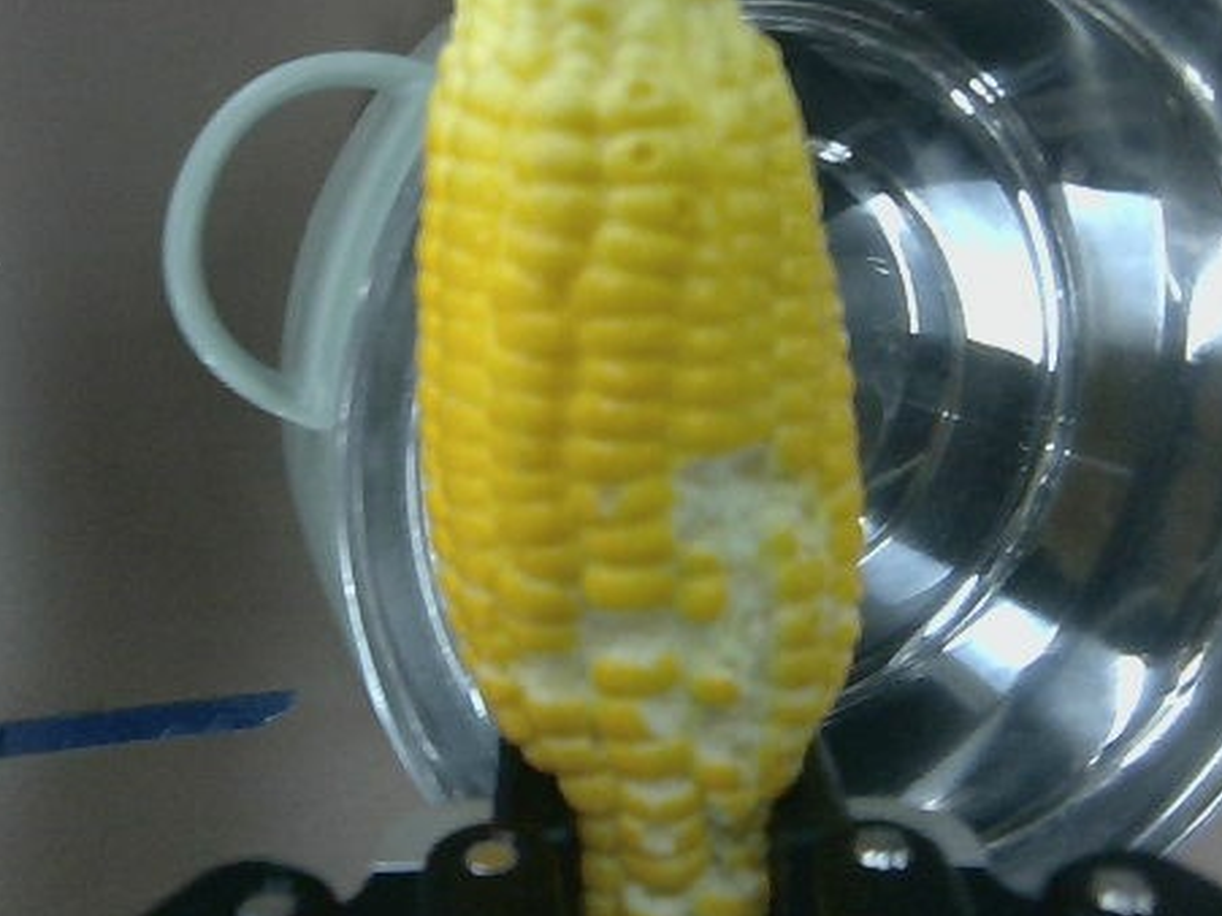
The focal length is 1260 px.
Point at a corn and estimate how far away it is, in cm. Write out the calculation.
Position in the image: (640, 472)
Endpoints: (421, 347), (837, 313)
Apparent size = √((837 − 421)² + (347 − 313)²) = 417 px
Actual size ≈ 3.9 cm
Distance = focal length × actual size / apparent size = 1260 × 3.9 / 417 = 11.8 cm
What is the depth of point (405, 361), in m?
0.237
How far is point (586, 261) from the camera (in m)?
0.106
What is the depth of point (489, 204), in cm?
10.9
